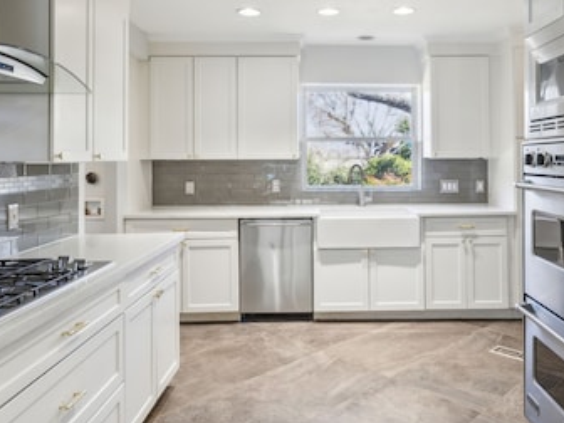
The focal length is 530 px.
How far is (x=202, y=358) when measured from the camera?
3.69 metres

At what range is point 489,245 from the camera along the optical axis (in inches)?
165

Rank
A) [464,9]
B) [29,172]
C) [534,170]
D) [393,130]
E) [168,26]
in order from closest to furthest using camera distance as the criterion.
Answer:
[534,170], [29,172], [464,9], [168,26], [393,130]

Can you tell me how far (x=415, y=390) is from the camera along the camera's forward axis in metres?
3.08

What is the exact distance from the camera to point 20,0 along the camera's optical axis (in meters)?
2.21

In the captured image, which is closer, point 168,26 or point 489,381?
point 489,381

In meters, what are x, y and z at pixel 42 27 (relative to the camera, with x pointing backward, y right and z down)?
(-2.22, -0.98, -0.77)

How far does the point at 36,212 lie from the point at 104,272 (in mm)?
864

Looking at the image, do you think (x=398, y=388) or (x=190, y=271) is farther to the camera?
(x=190, y=271)

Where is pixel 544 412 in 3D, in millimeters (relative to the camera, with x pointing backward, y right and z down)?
(-2228, 1104, 833)

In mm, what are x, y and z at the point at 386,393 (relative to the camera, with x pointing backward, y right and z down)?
(-3055, 599, 1010)

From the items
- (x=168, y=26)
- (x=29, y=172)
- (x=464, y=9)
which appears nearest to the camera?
(x=29, y=172)

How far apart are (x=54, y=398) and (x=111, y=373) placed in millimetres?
470

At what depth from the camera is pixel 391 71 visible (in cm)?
474

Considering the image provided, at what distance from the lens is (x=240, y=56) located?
448cm

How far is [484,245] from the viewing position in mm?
4202

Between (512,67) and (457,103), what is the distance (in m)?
0.54

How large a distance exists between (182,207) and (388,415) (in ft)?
8.93

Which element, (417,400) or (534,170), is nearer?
(534,170)

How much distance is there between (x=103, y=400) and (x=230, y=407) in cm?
96

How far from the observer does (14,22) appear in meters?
2.23

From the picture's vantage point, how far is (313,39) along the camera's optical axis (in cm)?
450

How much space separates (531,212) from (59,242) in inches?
92.9
